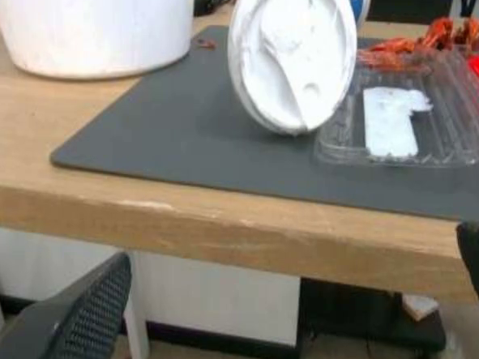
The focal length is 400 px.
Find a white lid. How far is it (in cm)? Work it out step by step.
Pixel: (292, 32)
Edges: (228, 41), (356, 47)
Apparent span = √((356 − 228)² + (47 − 41)²) = 128 px
Physical span ≈ 8.5 cm
Depth = focal length × physical span ÷ apparent span = 400 × 8.5 ÷ 128 = 26.6 cm
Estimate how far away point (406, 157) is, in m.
0.240
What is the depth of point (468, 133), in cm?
25.5
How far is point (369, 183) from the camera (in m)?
0.241
